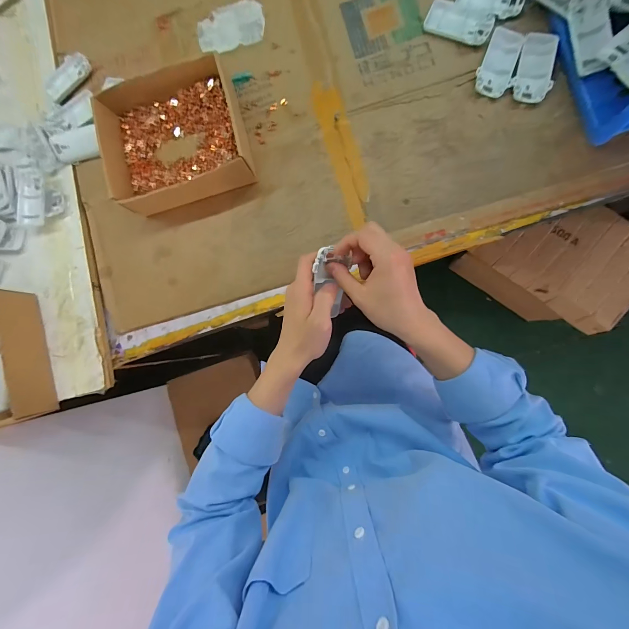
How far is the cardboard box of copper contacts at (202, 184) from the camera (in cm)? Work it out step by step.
Opposite edges: (100, 158), (241, 115)
Real span ≈ 23.3 cm
Span in the image = √((241 - 100)² + (158 - 115)²) = 147 px
Focal length ≈ 300 px
Depth = focal length × real span / span in the image = 300 × 23.3 / 147 = 47.6 cm
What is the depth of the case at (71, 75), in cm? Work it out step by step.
Opposite edges: (48, 95), (86, 57)
Real span ≈ 9.9 cm
Span in the image = √((86 - 48)² + (95 - 57)²) = 54 px
Depth = focal length × real span / span in the image = 300 × 9.9 / 54 = 55.0 cm
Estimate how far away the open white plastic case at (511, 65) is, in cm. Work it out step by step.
Opposite edges: (476, 69), (553, 81)
Real span ≈ 11.1 cm
Span in the image = √((553 - 476)² + (81 - 69)²) = 78 px
Depth = focal length × real span / span in the image = 300 × 11.1 / 78 = 42.7 cm
